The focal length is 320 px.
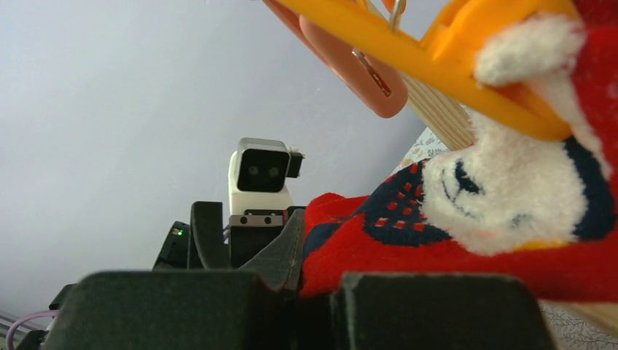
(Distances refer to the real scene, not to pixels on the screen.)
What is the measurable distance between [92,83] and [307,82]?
0.455 metres

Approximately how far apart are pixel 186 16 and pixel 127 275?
2.497 ft

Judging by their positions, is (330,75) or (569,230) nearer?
(569,230)

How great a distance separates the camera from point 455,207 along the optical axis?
73 mm

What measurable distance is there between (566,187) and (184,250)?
0.296 m

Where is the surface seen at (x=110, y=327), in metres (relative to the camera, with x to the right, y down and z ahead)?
(-0.019, 0.014, 0.030)

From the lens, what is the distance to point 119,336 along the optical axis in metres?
0.030

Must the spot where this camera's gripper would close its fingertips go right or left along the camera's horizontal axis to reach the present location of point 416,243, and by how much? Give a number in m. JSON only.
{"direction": "right", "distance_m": 0.025}

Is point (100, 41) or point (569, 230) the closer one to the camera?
point (569, 230)

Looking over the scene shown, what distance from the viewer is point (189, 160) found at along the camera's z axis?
72.1cm

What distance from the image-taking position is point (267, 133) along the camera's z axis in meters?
0.758

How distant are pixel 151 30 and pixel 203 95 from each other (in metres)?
0.161

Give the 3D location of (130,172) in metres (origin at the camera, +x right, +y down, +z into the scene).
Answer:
(-0.402, -0.014, 0.692)

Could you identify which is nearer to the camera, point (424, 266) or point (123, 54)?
point (424, 266)

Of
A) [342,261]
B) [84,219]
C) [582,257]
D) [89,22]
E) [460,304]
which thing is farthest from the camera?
[84,219]

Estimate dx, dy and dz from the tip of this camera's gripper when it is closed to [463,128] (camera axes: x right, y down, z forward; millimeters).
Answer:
(203, -85, 271)

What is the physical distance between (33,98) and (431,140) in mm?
858

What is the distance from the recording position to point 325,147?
80.6cm

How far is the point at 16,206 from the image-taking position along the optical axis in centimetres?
64.8

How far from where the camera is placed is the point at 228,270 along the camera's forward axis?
0.034 meters

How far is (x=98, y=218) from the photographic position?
0.694m

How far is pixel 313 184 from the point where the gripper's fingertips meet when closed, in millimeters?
668

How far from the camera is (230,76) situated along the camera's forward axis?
709mm

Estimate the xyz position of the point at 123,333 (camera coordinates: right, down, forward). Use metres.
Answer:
(-0.018, 0.015, 0.030)

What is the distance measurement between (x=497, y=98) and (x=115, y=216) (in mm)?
807

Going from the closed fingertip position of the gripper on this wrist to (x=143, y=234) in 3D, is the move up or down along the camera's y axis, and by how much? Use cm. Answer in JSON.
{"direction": "down", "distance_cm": 11.1}

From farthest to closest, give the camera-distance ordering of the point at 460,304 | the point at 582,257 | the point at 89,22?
the point at 89,22 > the point at 582,257 > the point at 460,304
